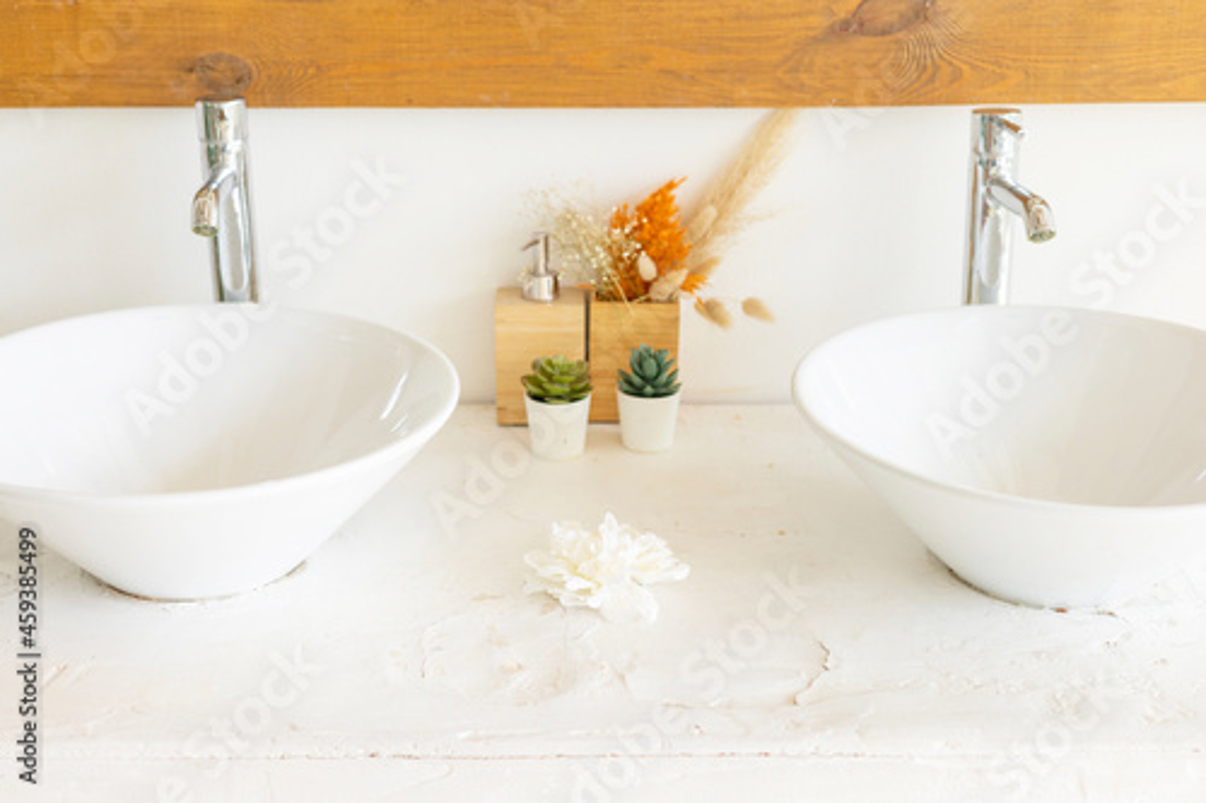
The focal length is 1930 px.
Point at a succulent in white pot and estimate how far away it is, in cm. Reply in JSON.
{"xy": [650, 399], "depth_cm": 180.2}
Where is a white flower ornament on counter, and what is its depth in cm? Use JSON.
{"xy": [606, 570], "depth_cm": 156.6}
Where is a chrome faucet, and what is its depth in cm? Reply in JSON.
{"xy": [225, 201], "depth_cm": 177.8}
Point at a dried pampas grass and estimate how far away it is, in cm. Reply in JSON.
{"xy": [739, 189], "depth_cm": 188.7}
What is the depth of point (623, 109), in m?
1.875
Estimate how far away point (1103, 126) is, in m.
1.899
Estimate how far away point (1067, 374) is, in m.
1.760
